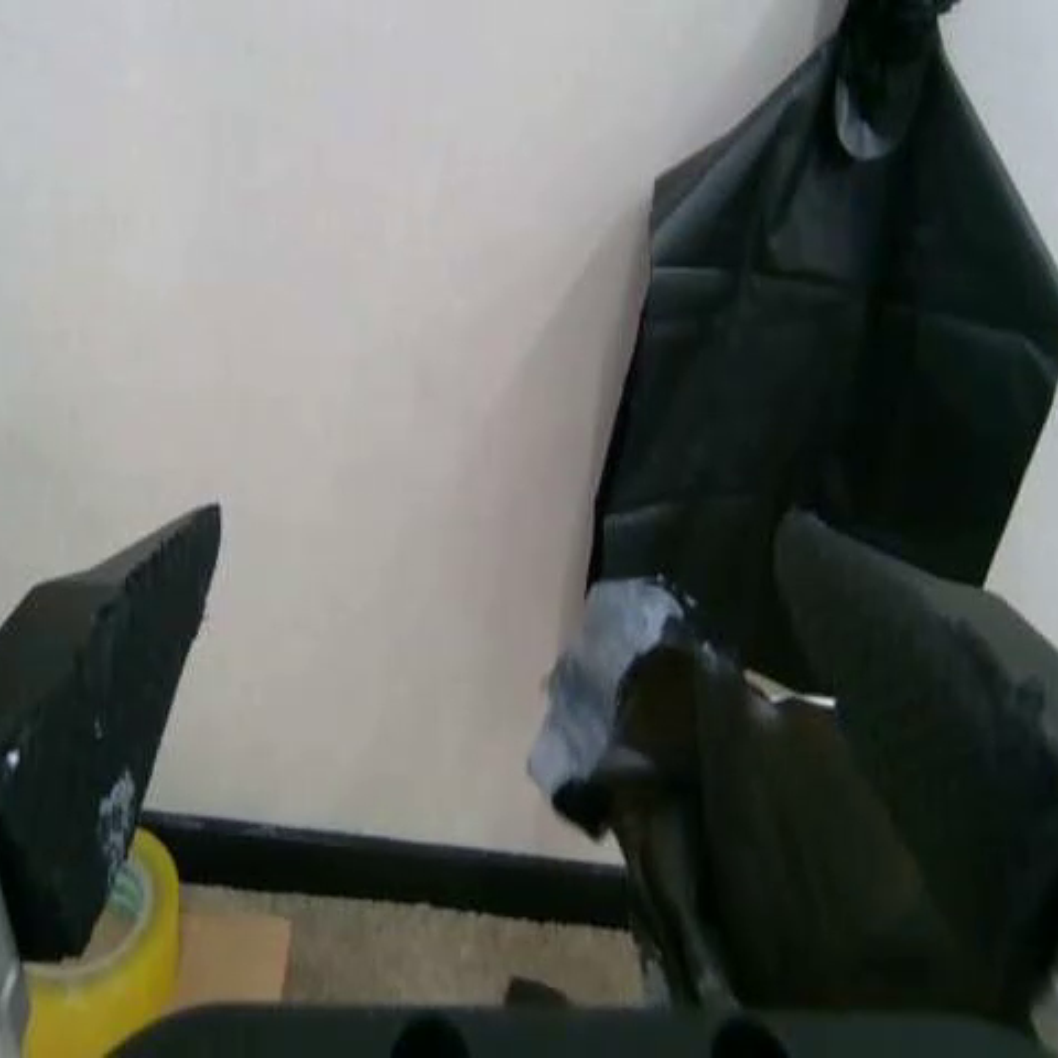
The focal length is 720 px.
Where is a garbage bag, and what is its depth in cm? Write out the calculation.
Position in the image: (856, 329)
Edge pixels: (646, 301), (1056, 378)
Apparent span = √((1056 - 646)² + (378 - 301)²) = 417 px
Actual span ≈ 27.4 cm
Depth = focal length · actual span / apparent span = 720 · 27.4 / 417 = 47.3 cm
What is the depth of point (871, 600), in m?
0.099
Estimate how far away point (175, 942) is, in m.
0.487
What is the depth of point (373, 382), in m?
0.513
